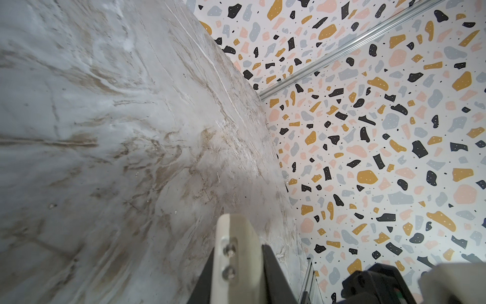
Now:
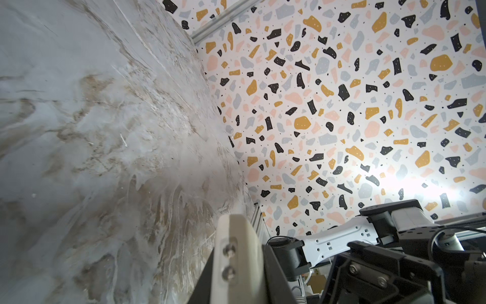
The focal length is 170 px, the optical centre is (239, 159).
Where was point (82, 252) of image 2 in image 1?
[192, 265]
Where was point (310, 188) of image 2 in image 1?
[378, 253]
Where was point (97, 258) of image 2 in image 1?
[199, 273]
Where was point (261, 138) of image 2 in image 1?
[318, 187]
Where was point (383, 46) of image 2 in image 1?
[470, 103]
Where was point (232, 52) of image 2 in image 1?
[294, 107]
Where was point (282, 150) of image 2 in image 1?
[341, 204]
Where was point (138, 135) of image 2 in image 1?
[226, 174]
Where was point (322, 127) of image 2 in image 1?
[392, 184]
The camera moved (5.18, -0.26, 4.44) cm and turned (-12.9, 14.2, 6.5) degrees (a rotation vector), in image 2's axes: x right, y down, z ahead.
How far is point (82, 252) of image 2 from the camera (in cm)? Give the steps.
Match in image 1: (192, 265)
Lens distortion: small, but non-square pixels can throw off triangulation
Depth by eye: about 15.7 cm
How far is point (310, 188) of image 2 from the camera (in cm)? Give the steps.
Match in image 1: (378, 253)
Lens distortion: small, but non-square pixels can throw off triangulation
Depth by eye: about 74.1 cm
